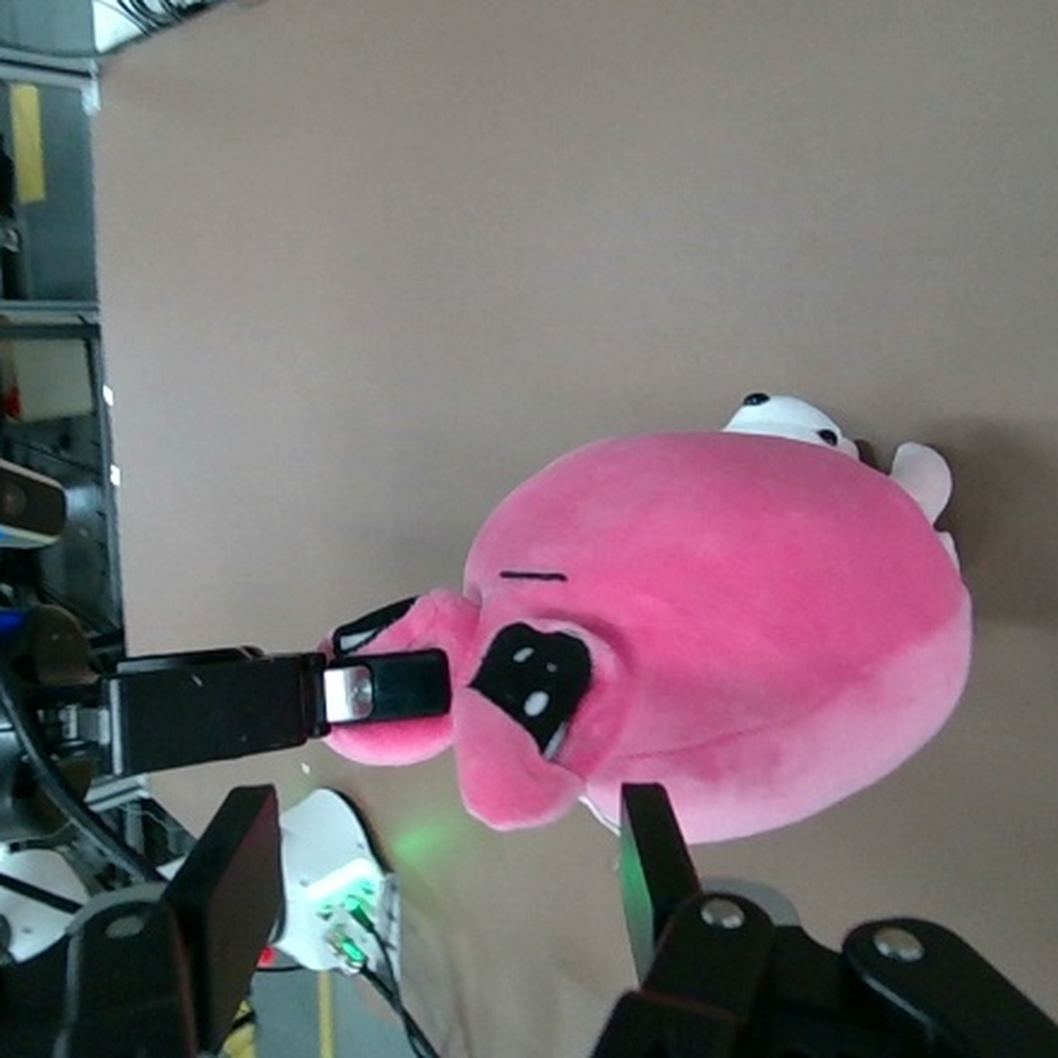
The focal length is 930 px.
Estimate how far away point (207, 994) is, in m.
0.122
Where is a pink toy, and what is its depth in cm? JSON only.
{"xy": [723, 615], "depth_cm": 26.3}
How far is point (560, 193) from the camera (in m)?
0.764
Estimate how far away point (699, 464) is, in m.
0.293
